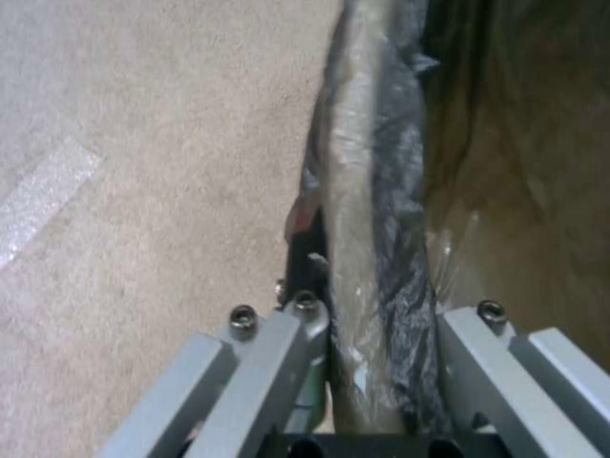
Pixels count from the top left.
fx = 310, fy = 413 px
- In terms of distance to the camera, which is greater: pixel (170,30) or pixel (262,248)?
- pixel (170,30)
- what is distance of pixel (223,210) to the camera
A rough figure will do.
- 32 centimetres
- Need the camera-distance difference: pixel (91,154) minus pixel (65,414). A rough figure will do.
- 7 centimetres
- Estimate the camera's range to pixel (178,148). A rough figure will do.
- 33 centimetres
- Taking depth into account, what's the distance between pixel (49,105) and pixel (262,248)? A rough figure will do.
- 25 centimetres
- Distance of pixel (49,105) from the lens? A rough figure will do.
- 32 centimetres
- need distance pixel (91,154) to pixel (65,414)
A rough figure will do.
- 19 centimetres
